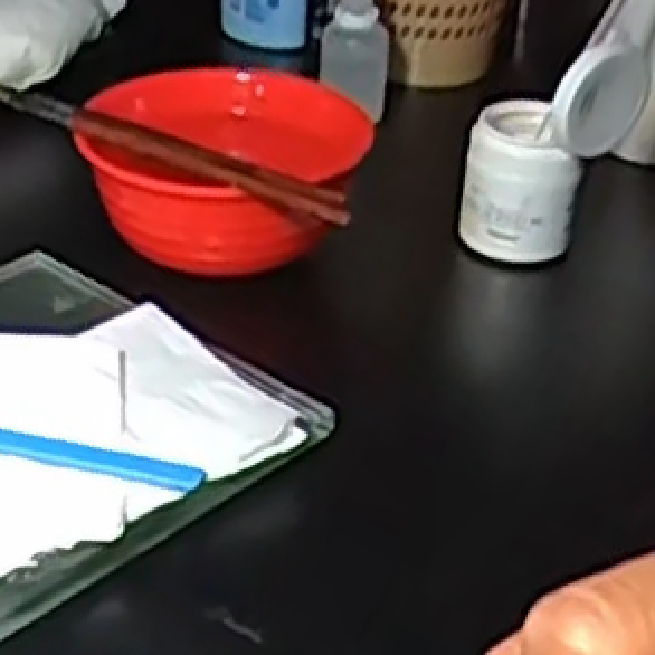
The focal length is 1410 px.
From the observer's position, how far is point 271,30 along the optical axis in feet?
2.402

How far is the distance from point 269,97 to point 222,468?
0.669 feet

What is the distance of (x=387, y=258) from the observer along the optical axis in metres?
0.709

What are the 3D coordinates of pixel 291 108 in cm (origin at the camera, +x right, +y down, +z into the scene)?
(-1.5, -8.7, 56.8)

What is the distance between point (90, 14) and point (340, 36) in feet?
0.403

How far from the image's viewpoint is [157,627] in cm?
37.6

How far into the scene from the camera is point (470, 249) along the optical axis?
1.844ft

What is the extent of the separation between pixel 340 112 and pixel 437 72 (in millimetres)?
155

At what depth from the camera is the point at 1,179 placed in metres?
0.636

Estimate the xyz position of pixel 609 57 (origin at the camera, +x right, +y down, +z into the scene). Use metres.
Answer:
(0.098, -0.095, 0.513)

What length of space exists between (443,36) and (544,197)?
175mm

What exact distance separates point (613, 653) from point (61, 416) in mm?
272

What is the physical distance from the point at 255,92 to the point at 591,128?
5.26 inches

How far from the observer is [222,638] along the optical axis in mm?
375

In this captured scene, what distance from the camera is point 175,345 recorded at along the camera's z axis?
471mm

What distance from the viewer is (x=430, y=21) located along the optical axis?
68.3 centimetres

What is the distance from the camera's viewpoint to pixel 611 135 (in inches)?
20.90

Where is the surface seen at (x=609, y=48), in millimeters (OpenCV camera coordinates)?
(99, -98, 516)
